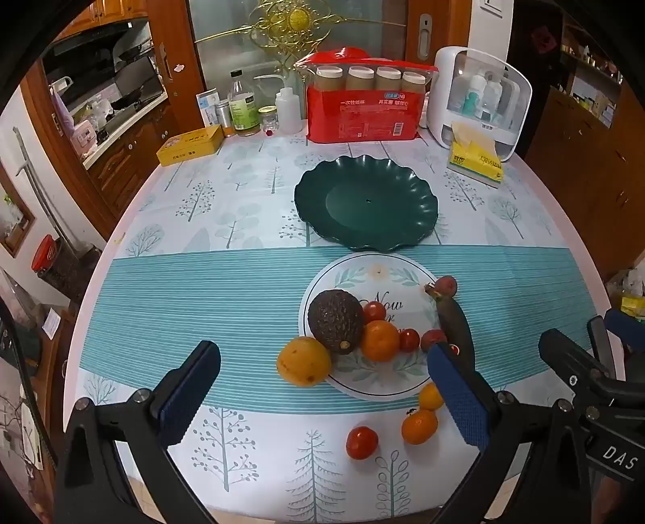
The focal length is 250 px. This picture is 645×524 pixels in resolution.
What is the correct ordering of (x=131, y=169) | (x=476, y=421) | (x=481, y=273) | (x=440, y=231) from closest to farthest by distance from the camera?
1. (x=476, y=421)
2. (x=481, y=273)
3. (x=440, y=231)
4. (x=131, y=169)

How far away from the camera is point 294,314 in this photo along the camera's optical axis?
12.07 inches

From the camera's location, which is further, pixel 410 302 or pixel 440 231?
pixel 440 231

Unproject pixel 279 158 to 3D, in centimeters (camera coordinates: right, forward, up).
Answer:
(-9.2, 51.0, 25.8)

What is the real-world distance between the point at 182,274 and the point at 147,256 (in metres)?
0.108

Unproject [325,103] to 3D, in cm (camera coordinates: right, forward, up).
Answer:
(0.8, 43.6, 36.0)

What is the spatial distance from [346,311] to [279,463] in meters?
0.184

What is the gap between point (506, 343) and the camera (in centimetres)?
26.4

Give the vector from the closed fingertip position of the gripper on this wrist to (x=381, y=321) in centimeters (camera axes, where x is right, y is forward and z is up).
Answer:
(6.6, 13.5, -1.8)

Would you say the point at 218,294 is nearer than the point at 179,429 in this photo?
No

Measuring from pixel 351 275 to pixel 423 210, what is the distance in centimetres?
17.6

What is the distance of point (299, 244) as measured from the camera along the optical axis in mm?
368

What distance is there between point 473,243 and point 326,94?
0.408 meters

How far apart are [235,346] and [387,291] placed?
20.7 cm

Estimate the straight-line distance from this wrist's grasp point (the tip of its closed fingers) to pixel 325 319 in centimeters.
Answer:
11.3

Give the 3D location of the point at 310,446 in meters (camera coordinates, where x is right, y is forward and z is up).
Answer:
(-0.011, 0.218, -0.185)

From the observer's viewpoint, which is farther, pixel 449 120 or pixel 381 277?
pixel 449 120

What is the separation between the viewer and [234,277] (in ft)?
1.113

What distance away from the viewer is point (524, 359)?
9.72 inches

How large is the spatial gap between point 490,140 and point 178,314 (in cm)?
74.7

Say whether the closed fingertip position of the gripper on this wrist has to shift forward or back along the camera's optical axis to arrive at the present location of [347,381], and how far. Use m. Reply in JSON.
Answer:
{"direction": "forward", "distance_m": 0.128}

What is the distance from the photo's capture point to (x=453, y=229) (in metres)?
0.378

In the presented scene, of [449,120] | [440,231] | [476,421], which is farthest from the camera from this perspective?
[449,120]

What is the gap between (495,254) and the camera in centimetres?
34.7

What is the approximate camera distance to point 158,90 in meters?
1.345

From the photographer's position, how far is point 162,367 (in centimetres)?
26.5

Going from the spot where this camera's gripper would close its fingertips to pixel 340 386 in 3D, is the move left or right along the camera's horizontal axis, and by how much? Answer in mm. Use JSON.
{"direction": "right", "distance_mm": 21}
